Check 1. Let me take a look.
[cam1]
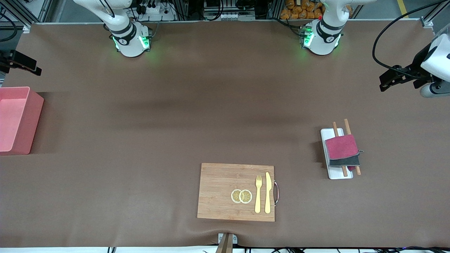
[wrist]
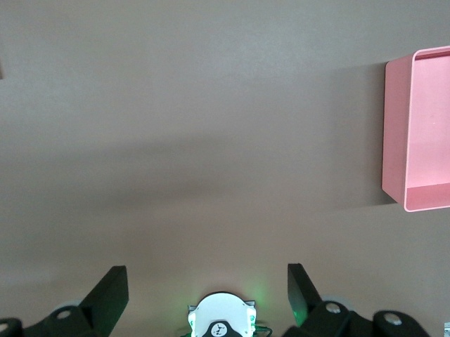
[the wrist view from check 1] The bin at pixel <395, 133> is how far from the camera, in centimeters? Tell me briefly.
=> Its depth is about 57.5 centimeters.
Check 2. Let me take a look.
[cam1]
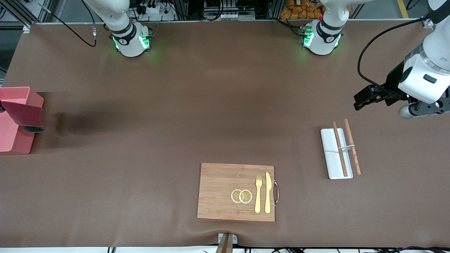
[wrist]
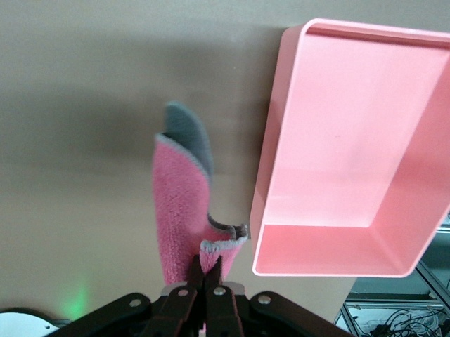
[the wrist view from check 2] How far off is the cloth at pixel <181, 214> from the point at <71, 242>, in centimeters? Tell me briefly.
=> Roughly 39.5 centimeters.
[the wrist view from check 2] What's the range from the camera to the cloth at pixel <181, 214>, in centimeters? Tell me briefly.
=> It's about 16.5 centimeters away.
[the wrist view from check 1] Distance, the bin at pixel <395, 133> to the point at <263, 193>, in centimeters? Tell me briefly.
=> About 31.6 centimeters.
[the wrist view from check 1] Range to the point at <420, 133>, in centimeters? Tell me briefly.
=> The depth is 62.3 centimeters.
